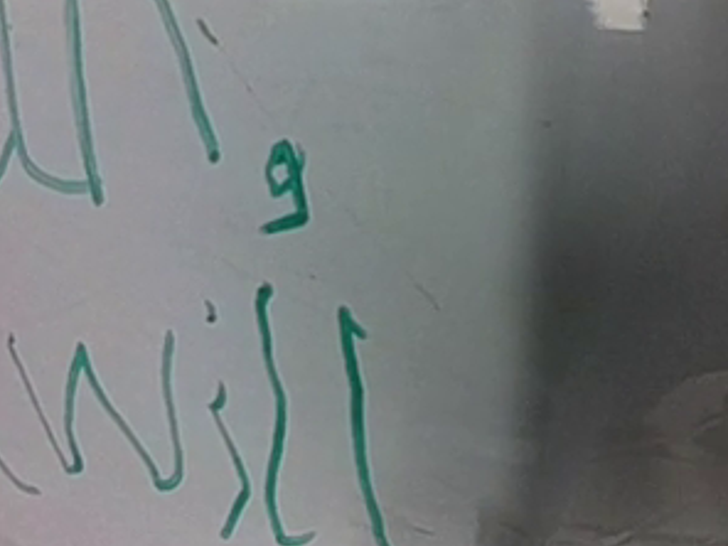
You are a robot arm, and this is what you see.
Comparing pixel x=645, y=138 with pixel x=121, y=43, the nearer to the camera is pixel x=645, y=138.
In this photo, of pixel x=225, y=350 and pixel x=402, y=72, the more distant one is pixel x=225, y=350.
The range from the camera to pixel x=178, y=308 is one hundred thirty-two millimetres.
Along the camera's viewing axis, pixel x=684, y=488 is one hundred thirteen millimetres out.
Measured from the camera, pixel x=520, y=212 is one hundred two millimetres away.
